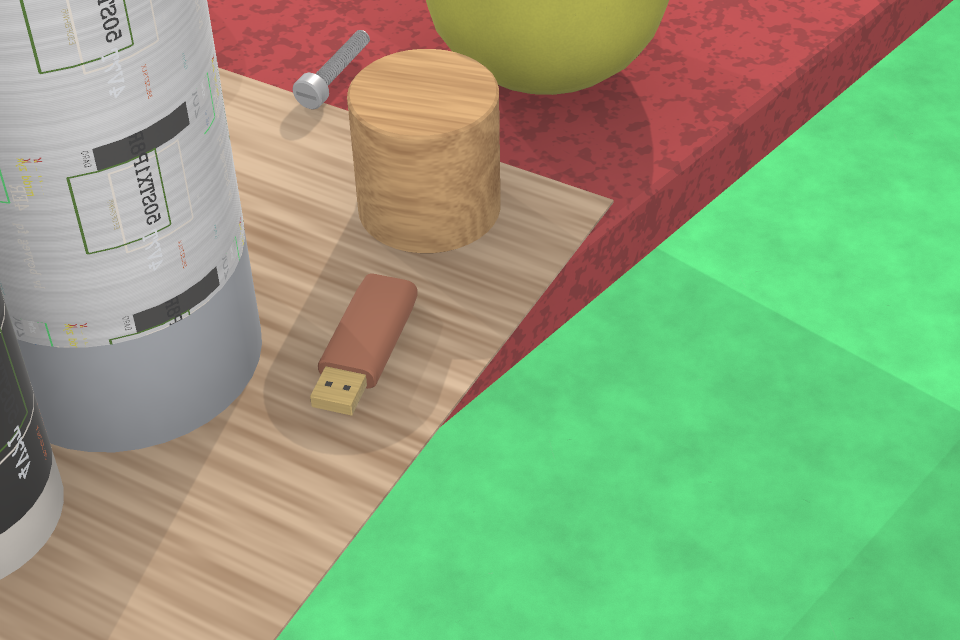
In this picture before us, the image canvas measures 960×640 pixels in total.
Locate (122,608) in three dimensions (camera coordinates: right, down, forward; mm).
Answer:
(-88, 71, 383)

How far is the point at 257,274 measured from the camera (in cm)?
47.0

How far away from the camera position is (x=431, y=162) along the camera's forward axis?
0.449m

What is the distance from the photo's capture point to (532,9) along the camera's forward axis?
0.483 m

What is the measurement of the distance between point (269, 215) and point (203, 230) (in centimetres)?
10.0

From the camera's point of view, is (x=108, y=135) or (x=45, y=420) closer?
(x=108, y=135)

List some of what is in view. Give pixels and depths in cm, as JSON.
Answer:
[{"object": "cylinder", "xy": [426, 149], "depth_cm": 44.6}]

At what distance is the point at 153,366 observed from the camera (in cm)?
40.3

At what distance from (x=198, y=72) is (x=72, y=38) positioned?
0.040 m

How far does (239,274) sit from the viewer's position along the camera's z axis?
41.6 cm

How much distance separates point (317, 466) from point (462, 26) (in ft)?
0.526

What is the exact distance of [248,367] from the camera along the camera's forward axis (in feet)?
1.427

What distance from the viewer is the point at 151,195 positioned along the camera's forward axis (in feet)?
1.211

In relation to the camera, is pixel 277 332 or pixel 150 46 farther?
pixel 277 332

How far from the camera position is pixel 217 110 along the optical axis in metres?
0.383

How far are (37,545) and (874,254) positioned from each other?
1.354 metres

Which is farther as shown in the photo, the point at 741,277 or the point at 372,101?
the point at 741,277

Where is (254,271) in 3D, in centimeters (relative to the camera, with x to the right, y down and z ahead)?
(-6.8, -1.5, 47.1)
